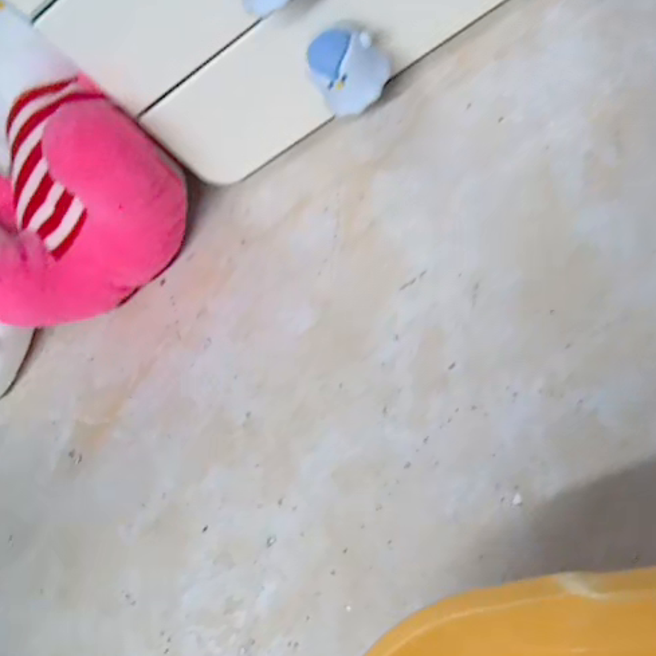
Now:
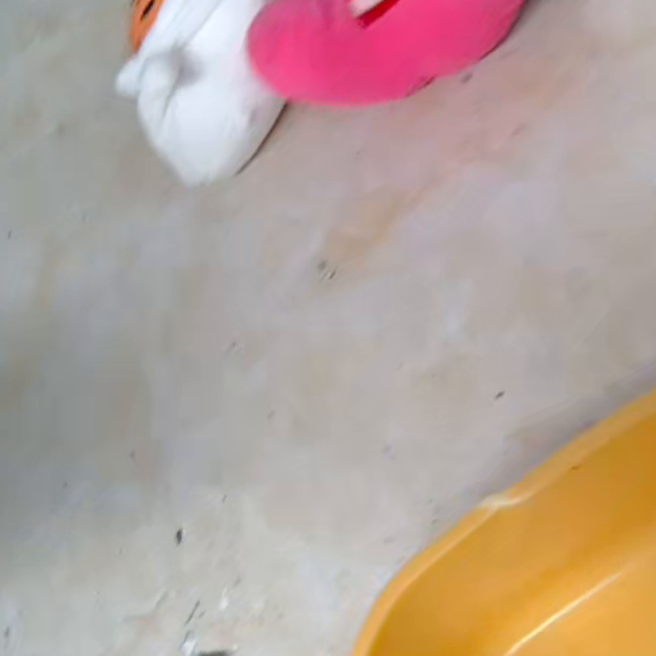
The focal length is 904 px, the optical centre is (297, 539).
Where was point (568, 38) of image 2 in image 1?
[227, 236]
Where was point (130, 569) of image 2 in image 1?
out of view
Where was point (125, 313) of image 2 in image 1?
out of view
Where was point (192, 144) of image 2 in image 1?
out of view
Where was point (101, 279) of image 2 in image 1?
out of view
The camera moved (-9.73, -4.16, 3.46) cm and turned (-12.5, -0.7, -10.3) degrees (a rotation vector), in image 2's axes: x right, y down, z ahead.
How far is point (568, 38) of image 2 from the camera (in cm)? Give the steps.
In image 1: (227, 236)
Lens distortion: small, but non-square pixels can throw off triangulation
Estimated depth ≈ 33.7 cm
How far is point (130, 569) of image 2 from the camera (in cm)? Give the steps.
In image 1: out of view, so can't triangulate
Estimated depth ≈ 40.8 cm
